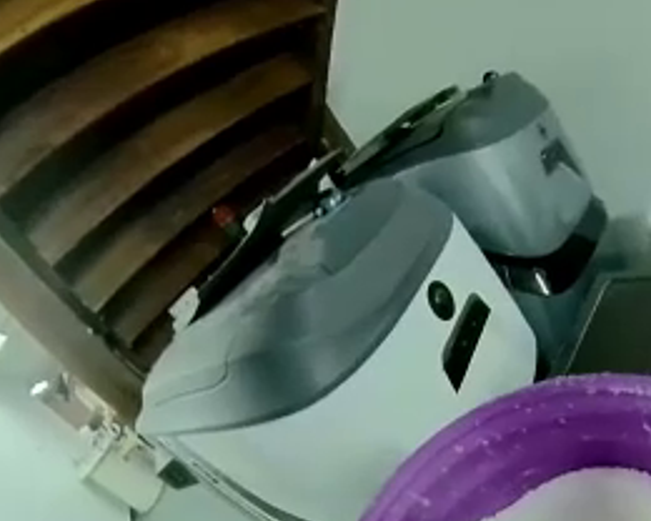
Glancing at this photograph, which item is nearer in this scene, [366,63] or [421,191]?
[421,191]

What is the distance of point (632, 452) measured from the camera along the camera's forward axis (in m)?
0.104

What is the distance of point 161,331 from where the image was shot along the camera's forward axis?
61.99 inches

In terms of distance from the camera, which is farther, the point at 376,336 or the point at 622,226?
the point at 622,226

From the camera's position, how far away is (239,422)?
0.378 metres

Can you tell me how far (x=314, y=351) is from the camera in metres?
0.370

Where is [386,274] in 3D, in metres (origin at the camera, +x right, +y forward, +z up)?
(0.068, 0.435, -0.014)

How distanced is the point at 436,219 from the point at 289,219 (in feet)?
0.665

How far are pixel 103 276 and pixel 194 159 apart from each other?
495 millimetres

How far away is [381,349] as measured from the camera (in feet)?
1.286

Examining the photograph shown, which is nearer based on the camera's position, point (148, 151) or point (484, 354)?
point (484, 354)

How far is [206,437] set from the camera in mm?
418

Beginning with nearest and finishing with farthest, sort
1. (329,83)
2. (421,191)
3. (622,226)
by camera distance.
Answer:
1. (421,191)
2. (622,226)
3. (329,83)

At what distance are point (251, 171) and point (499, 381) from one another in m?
1.392

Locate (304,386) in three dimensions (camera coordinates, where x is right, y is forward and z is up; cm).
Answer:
(-2.4, 36.2, -12.0)

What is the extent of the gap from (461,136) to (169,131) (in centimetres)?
92.0

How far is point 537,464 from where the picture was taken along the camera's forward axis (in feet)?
0.436

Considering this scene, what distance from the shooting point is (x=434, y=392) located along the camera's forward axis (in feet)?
1.344

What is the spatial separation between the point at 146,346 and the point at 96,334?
251mm

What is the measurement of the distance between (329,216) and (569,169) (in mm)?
829

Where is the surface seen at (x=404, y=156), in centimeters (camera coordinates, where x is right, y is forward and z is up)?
(17.9, 93.9, 25.4)

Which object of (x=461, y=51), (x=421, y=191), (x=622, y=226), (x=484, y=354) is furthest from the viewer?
(x=461, y=51)

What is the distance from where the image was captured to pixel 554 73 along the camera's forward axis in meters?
0.959
